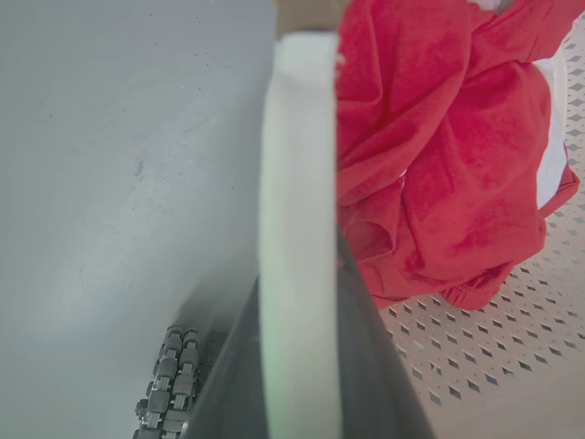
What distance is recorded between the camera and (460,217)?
0.174m

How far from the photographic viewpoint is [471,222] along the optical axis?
17.9cm

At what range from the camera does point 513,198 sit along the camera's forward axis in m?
0.179

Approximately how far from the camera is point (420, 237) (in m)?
0.174

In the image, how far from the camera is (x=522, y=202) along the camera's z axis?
0.180m

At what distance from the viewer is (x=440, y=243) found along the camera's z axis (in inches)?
7.00

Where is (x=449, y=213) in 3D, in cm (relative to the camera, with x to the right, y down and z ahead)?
(9.3, -0.4, 17.0)

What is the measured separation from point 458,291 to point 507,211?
0.071m

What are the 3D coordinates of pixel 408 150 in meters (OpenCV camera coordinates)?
(0.060, -0.035, 0.149)

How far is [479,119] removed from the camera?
0.159 metres

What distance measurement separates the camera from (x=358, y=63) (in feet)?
0.492

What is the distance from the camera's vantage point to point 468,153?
0.162 meters

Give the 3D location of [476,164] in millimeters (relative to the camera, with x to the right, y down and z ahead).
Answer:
(107, -32, 163)

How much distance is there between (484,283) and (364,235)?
119 mm

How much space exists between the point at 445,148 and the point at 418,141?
2.5cm
